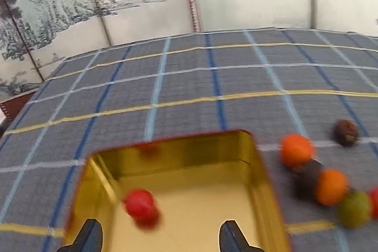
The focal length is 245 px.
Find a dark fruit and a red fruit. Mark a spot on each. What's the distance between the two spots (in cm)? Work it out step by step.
Dark fruit: at (307, 177), depth ~ 19.8 cm
Red fruit: at (142, 208), depth ~ 22.8 cm
Offset in the image plane ~ 15.8 cm
Depth offset = 22.8 - 19.8 = 3.0 cm
Distance = sqrt(offset in the image plane**2 + depth offset**2) = sqrt(15.8**2 + 3.0**2) = 16.1 cm
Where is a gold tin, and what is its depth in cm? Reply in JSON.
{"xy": [269, 194], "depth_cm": 18.8}
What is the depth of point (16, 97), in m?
1.423
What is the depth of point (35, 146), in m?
0.388
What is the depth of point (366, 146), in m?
0.234
